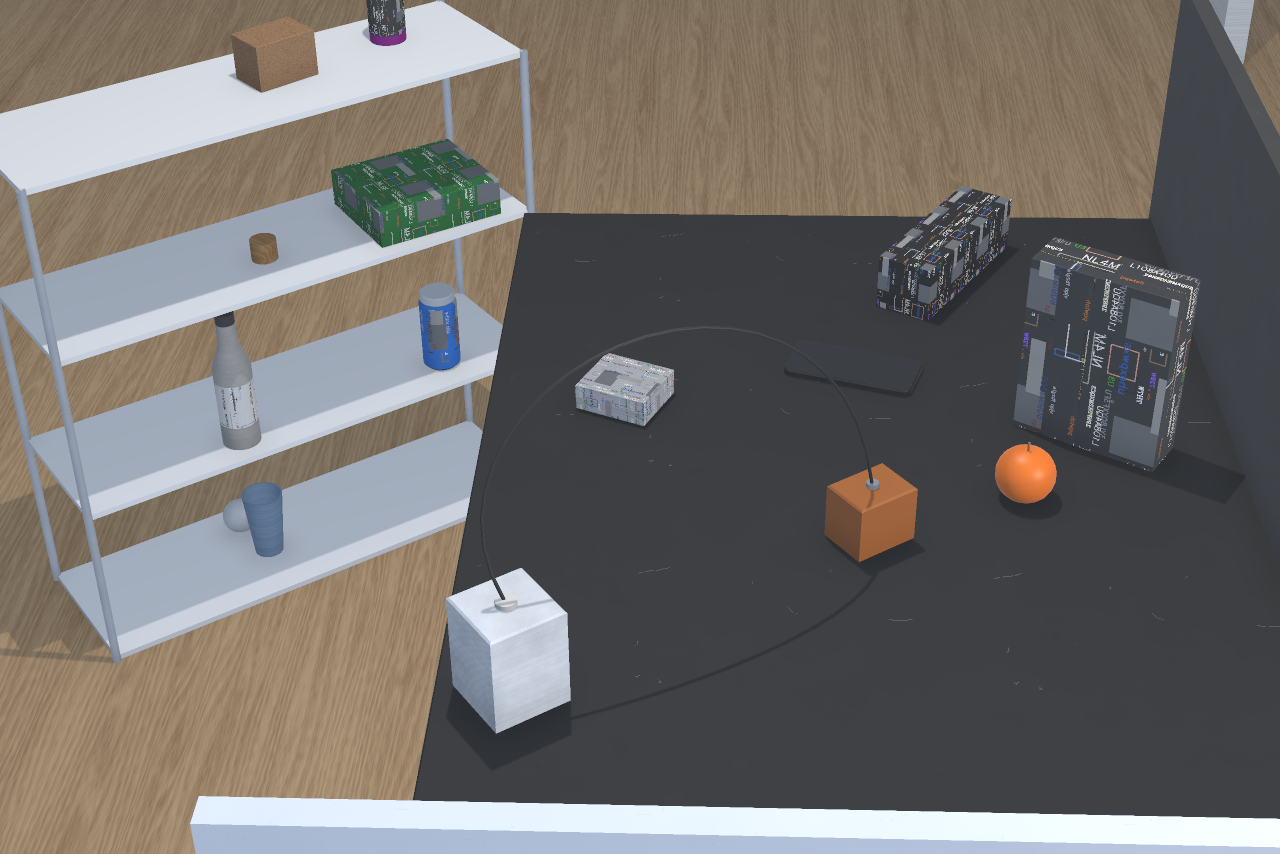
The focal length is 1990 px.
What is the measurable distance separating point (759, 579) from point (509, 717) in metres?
0.315

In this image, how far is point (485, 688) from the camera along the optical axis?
175.2cm

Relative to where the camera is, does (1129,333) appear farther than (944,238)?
No

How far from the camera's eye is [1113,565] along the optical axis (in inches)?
77.17

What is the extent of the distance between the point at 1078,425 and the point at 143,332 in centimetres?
141.2

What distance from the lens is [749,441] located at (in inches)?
84.54

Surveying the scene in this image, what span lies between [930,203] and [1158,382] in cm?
237.4

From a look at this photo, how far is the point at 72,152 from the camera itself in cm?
275.3

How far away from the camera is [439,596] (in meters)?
3.239

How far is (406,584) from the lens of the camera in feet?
10.716

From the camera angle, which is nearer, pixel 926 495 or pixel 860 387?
pixel 926 495

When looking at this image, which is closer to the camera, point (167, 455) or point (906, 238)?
point (906, 238)

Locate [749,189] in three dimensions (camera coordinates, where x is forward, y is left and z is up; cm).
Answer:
(442.8, -24.4, 52.8)

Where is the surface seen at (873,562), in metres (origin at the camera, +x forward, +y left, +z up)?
(1.968, -0.231, -0.134)

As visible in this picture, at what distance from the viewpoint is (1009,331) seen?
2.331 meters

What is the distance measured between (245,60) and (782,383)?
110.7cm

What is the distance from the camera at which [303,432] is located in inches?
123.61
